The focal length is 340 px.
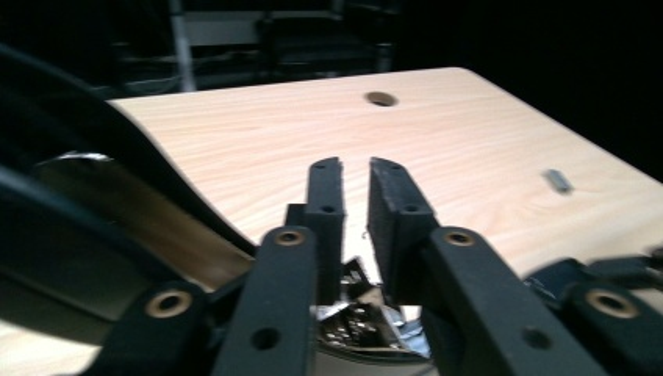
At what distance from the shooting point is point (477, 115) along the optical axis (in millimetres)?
528

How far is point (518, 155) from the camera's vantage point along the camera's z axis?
452 mm

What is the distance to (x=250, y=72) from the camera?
191.2 centimetres

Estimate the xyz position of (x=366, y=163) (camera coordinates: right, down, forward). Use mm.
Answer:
(43, -27, 395)

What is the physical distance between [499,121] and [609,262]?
0.297 m

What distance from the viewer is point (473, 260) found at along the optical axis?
2.65 inches

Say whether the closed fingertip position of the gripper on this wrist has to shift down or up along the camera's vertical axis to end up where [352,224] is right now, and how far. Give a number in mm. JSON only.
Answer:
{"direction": "down", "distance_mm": 29}

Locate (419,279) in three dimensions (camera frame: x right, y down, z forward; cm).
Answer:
(2.3, 2.3, 8.6)

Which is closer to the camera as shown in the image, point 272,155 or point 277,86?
point 272,155

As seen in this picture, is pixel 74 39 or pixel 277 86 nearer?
pixel 277 86

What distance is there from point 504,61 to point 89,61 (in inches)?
63.52

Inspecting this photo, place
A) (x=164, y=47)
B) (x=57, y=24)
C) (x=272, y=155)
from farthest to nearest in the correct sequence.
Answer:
1. (x=164, y=47)
2. (x=57, y=24)
3. (x=272, y=155)

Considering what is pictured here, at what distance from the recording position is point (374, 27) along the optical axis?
132.4 centimetres

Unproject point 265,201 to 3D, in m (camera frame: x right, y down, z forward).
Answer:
(-0.063, 0.014, 0.330)

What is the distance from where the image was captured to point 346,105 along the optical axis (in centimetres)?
49.6

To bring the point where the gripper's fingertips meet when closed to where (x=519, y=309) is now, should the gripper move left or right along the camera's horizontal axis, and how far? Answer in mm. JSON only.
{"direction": "right", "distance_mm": 20}

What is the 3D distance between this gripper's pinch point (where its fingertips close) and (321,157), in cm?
28.5

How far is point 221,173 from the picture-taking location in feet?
1.152

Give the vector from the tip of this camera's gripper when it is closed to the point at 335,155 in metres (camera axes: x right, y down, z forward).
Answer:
(-0.004, -0.044, 0.288)

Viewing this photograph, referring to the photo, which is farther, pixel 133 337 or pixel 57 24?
pixel 57 24

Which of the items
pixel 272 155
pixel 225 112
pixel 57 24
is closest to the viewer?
pixel 272 155

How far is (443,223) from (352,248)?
0.333 feet

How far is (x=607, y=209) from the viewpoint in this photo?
1.271 ft

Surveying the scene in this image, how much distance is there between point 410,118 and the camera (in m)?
0.492

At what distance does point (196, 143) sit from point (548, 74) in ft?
3.661

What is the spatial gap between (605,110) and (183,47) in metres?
1.554

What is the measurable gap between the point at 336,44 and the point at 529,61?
2.142 ft
